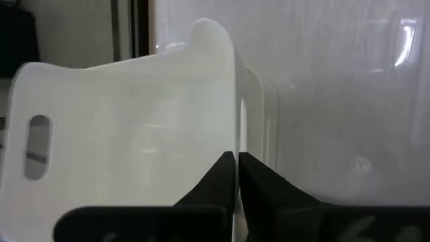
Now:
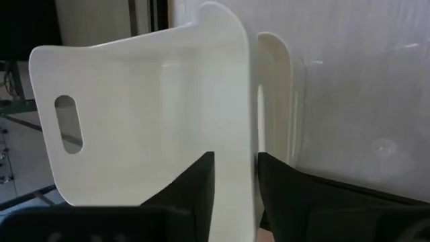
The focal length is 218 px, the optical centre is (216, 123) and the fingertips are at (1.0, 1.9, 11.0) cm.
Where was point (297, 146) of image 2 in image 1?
[272, 165]
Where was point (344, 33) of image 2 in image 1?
[312, 61]
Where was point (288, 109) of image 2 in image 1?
[262, 131]
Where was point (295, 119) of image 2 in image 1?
[270, 141]
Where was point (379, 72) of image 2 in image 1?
[346, 95]
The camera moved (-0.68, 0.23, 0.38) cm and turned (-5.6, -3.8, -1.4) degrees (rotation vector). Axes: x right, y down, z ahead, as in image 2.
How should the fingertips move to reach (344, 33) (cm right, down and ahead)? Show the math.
Match in image 1: (312, 61)
Lens distortion: small
With the camera's turn undone = (312, 61) rotated by (5.6, 3.8, 1.4) degrees = (335, 37)
Parallax in x = 335 − 344 = -9 px, too small to triangulate
Estimated depth ≈ 19.5 cm
Right of the camera = (x − centre x) × depth ÷ focal length = (344 − 216) × 19.5 ÷ 218 = 11.4 cm
Down from the camera = (y − centre y) × depth ÷ focal length = (33 − 123) × 19.5 ÷ 218 = -8.1 cm
Offset = (right, down, depth) − fingertips = (11.4, -8.1, 19.5) − (1.0, 1.9, 11.0) = (10.4, -10.0, 8.5) cm
If I closed now, would that point be between the fingertips? no
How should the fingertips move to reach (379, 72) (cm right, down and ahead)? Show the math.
Match in image 1: (346, 95)
Lens distortion: small, but the point shifts too little to triangulate reliably
Estimated depth ≈ 18.8 cm
Right of the camera = (x − centre x) × depth ÷ focal length = (379 − 216) × 18.8 ÷ 218 = 14.1 cm
Down from the camera = (y − centre y) × depth ÷ focal length = (72 − 123) × 18.8 ÷ 218 = -4.4 cm
Offset = (right, down, depth) − fingertips = (14.1, -4.4, 18.8) − (1.0, 1.9, 11.0) = (13.1, -6.3, 7.8) cm
If I closed now, would that point be between the fingertips? no
